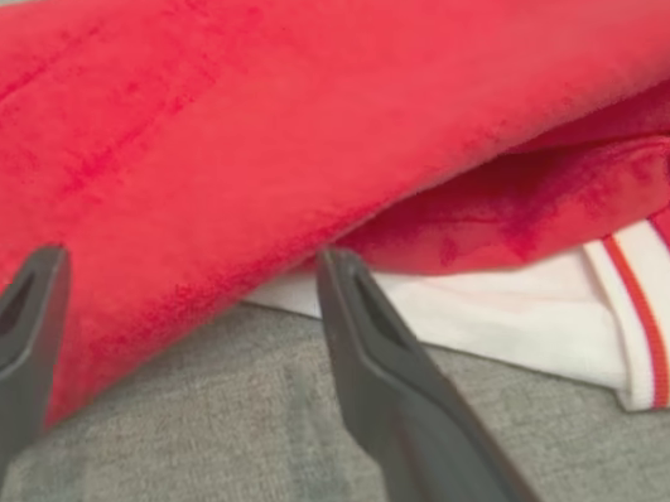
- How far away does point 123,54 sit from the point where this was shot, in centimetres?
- 13.1 centimetres
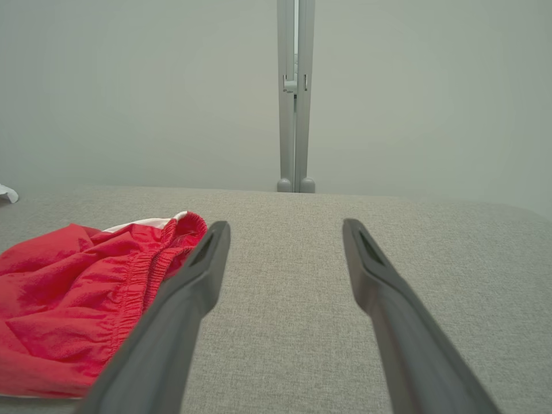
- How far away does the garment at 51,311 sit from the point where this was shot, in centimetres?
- 19.7 centimetres
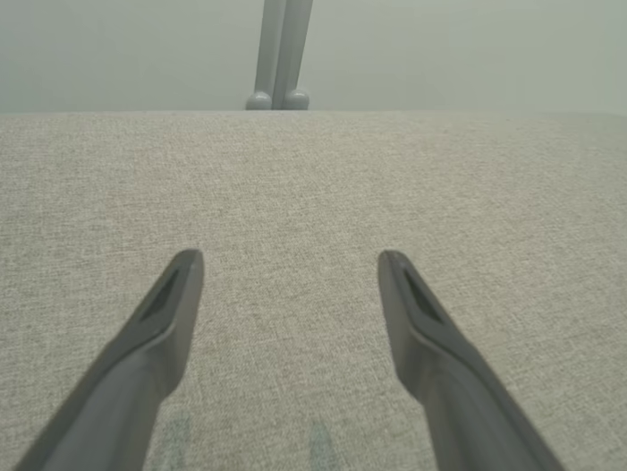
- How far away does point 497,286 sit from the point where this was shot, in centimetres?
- 21.1 centimetres
